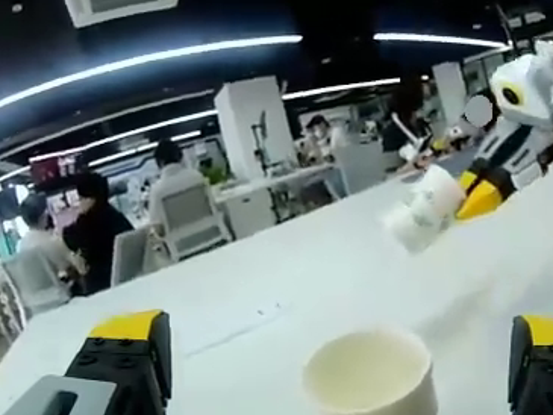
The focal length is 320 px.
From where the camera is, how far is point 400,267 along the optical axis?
53.6cm

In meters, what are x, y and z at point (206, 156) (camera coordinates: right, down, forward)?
(-1.465, -1.008, 6.508)

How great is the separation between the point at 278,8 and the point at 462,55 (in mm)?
3573

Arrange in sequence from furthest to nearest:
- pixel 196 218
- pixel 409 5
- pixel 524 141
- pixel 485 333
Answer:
pixel 409 5 → pixel 196 218 → pixel 485 333 → pixel 524 141

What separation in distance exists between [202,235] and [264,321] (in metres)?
2.10

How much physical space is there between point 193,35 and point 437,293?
3882 millimetres

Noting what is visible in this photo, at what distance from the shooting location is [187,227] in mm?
2471

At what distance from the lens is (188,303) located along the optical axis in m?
0.69

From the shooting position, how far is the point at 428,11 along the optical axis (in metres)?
3.66

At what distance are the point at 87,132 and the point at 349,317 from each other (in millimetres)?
6773

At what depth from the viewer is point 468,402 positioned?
8.31 inches

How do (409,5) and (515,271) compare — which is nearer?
(515,271)

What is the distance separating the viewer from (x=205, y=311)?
0.62m

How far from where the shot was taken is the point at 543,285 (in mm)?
298

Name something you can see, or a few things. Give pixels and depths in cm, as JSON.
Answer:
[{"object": "upright cup", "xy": [371, 397], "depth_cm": 14.0}]

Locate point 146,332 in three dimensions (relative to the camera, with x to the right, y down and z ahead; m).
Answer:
(-0.046, 0.043, 0.098)

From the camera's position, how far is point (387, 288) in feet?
1.58

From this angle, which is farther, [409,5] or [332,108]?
[332,108]
